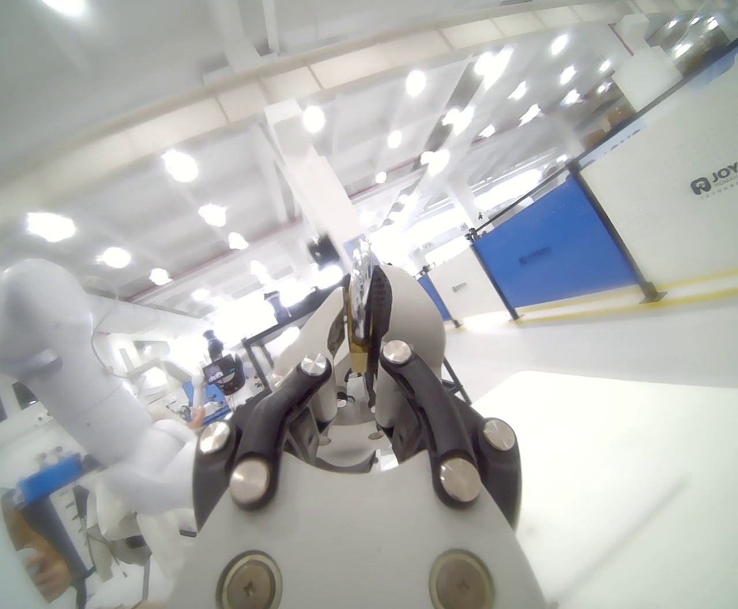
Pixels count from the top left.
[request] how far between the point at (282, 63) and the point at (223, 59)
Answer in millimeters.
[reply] Approximately 464 mm.
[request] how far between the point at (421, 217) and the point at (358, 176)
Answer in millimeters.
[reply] Approximately 1880 mm.
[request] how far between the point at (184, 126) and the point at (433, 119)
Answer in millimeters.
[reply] Approximately 3145 mm.
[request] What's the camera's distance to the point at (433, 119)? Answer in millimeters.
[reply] Its depth is about 3828 mm.
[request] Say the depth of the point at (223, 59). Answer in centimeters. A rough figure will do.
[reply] The depth is 215 cm.
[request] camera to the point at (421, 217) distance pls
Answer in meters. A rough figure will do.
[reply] I'd estimate 5.68 m.
